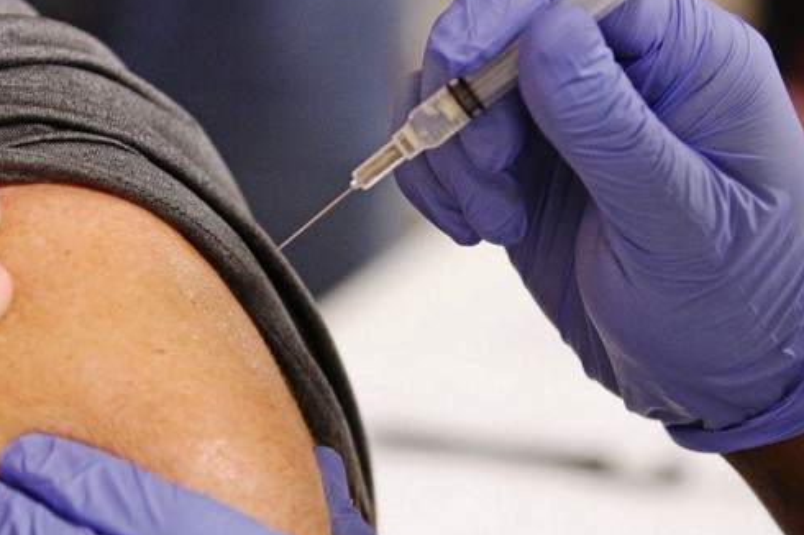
Camera-to-needle at (x=315, y=219) range?

447 mm

At what distance from the camera does the spot at (x=676, y=238) appear?

421 mm

Camera distance of the spot at (x=140, y=488)?

373 mm

Estimate how far from the lens the spot at (x=10, y=432) is.

385 mm

camera to the spot at (x=478, y=160) distance pls

435 mm

